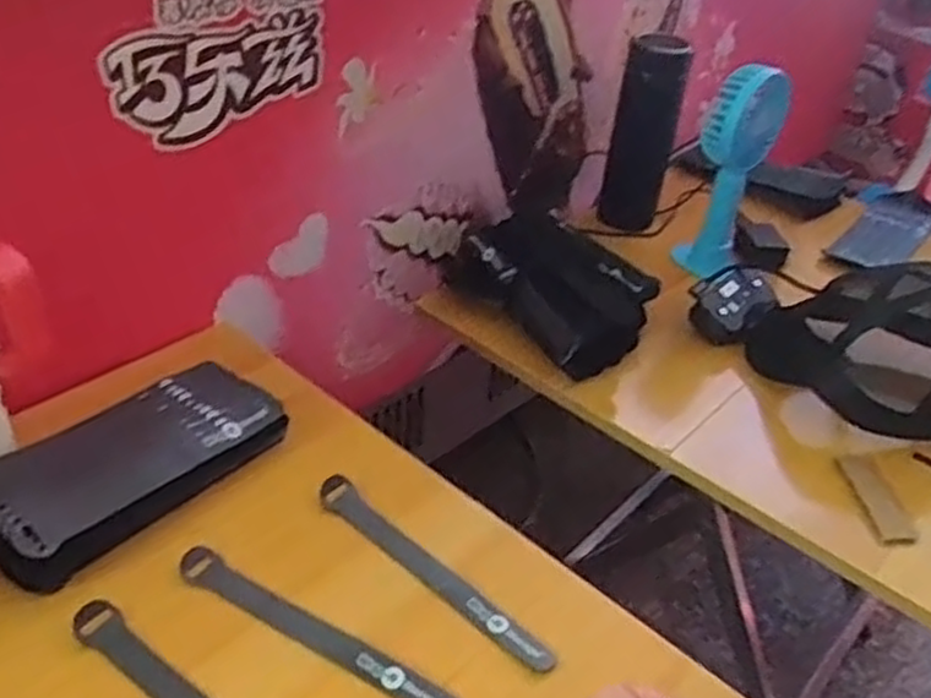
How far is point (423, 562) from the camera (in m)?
0.55
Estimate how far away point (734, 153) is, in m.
0.85
